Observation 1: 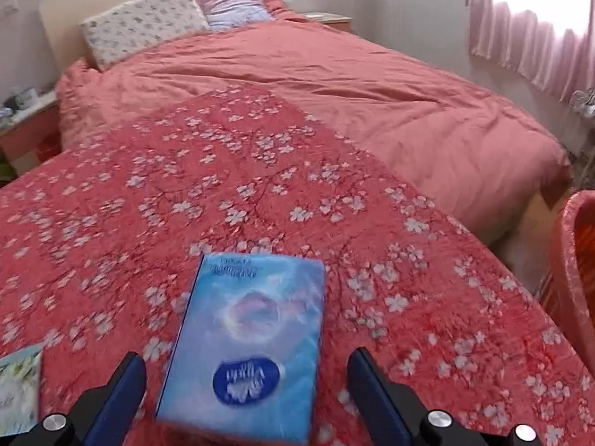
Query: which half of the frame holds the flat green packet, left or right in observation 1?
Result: left
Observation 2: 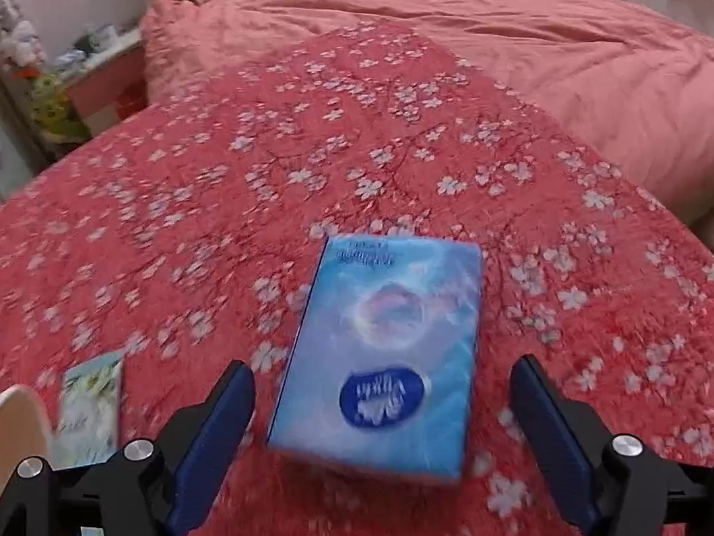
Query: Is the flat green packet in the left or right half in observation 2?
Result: left
